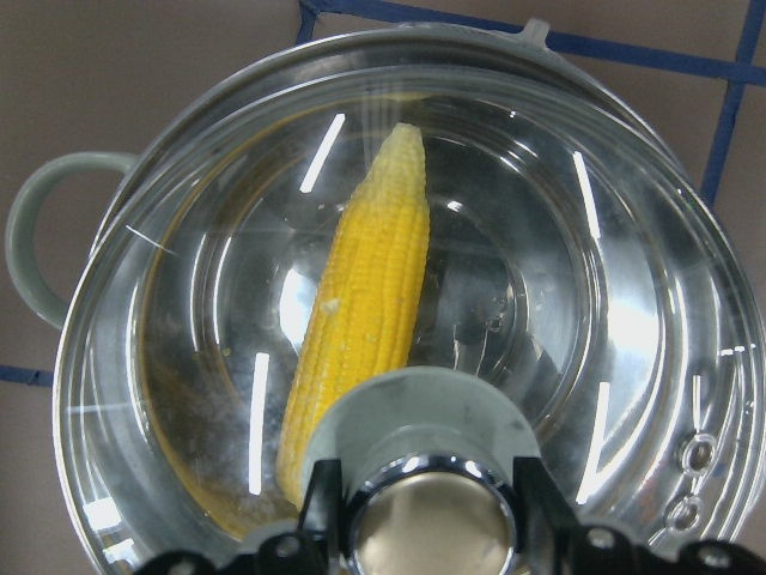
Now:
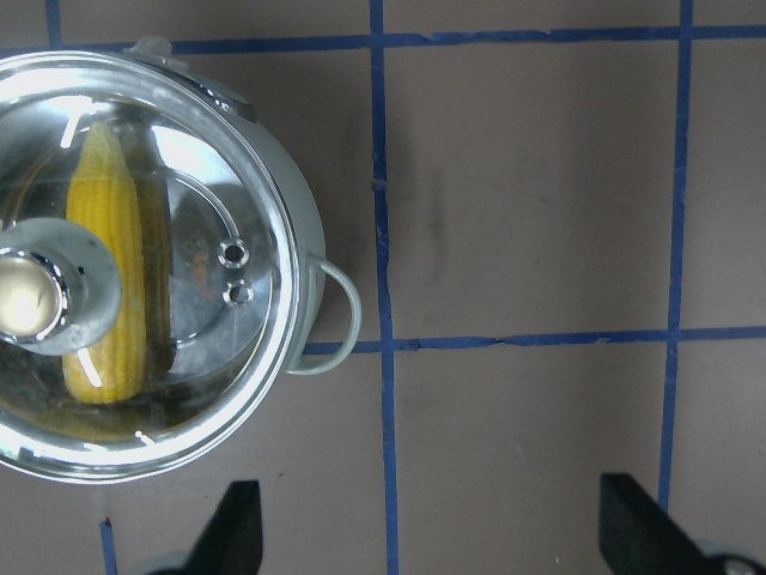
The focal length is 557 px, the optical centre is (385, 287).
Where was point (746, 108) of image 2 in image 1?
out of view
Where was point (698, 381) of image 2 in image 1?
out of view
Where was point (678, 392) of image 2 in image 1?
out of view
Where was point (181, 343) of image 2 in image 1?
hidden
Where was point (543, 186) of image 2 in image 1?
out of view
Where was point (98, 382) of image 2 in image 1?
hidden
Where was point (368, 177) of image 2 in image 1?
hidden
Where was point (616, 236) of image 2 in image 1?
out of view
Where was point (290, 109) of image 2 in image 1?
hidden
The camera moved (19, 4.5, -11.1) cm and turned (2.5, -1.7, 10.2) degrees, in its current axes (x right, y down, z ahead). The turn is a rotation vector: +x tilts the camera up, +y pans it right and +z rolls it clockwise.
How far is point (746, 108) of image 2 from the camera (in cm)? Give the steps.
In image 1: out of view, so can't triangulate
Estimated depth ≈ 43.2 cm
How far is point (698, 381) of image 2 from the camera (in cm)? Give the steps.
In image 1: out of view, so can't triangulate
Estimated depth ≈ 46.6 cm
